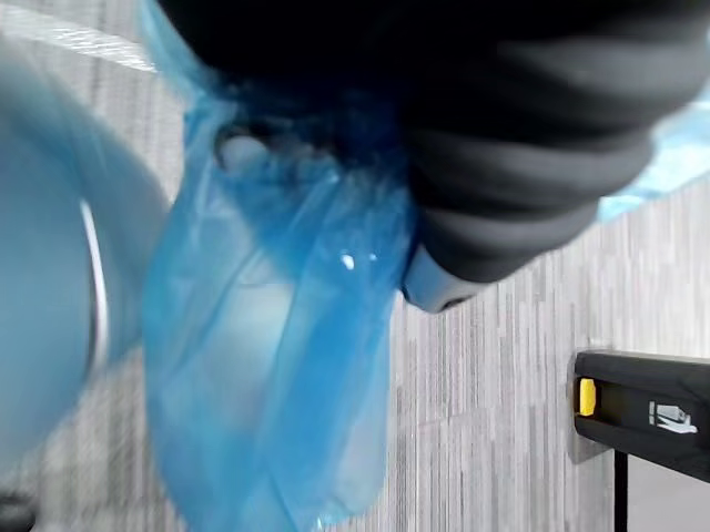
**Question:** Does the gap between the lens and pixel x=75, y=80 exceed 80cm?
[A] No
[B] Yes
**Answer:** [A] No

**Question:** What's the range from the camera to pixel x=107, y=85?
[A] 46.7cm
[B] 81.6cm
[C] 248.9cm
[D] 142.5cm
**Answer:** [A] 46.7cm

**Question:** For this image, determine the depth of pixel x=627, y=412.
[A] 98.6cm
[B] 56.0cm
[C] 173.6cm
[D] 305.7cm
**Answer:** [A] 98.6cm

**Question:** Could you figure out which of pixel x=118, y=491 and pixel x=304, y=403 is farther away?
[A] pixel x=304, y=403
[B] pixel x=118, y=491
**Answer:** [B] pixel x=118, y=491

